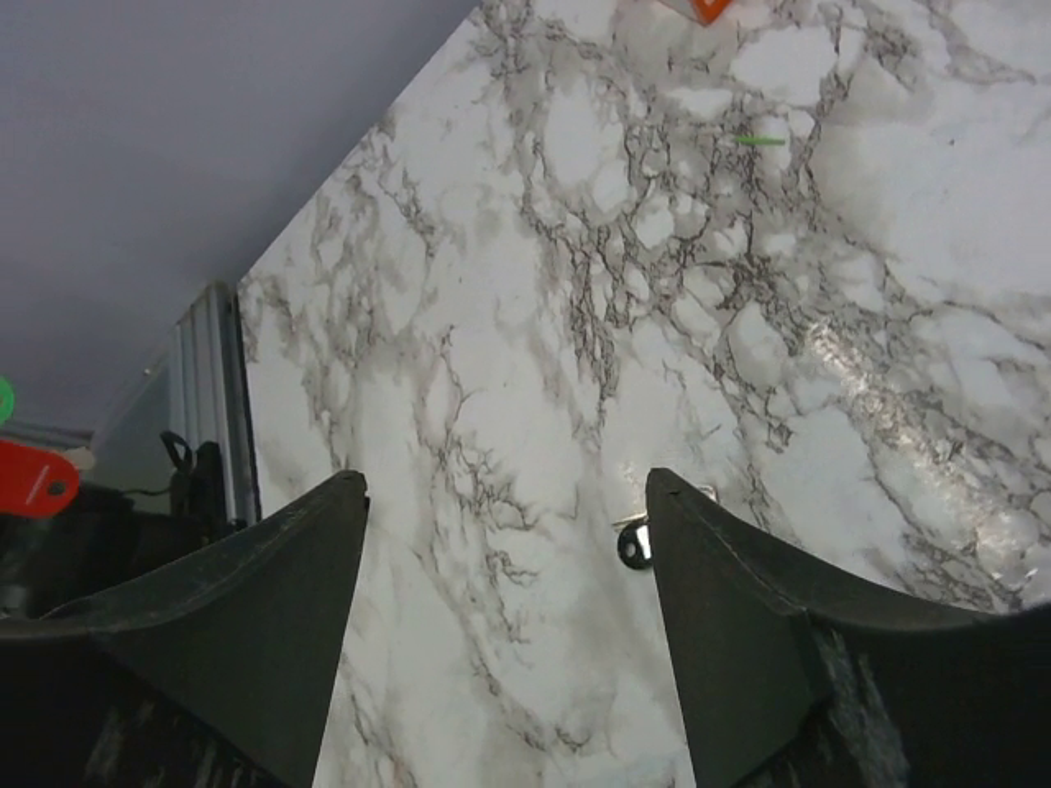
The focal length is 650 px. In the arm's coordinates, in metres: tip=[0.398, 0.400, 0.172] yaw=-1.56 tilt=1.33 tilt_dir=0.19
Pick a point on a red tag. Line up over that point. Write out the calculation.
Red tag: pixel (38, 480)
Where the gripper would land: (739, 560)
Error right in the picture ~ -0.407 m
Error up in the picture ~ 0.075 m
Picture right, in the arm's axes = (cos(yaw), sin(yaw)) = (cos(-1.56), sin(-1.56)) = (0.011, -1.000)
Picture up, in the arm's axes = (-sin(yaw), cos(yaw)) = (1.000, 0.011)
Move = error right * picture right + error up * picture up = -0.407 * (0.011, -1.000) + 0.075 * (1.000, 0.011) = (0.071, 0.408) m
New position = tip + move = (0.398, 0.400) + (0.071, 0.408) = (0.469, 0.808) m
Length of the move = sqrt(0.071**2 + 0.408**2) = 0.414 m
Lined up to begin with (within 0.02 m)? 0.414 >= 0.02, so no
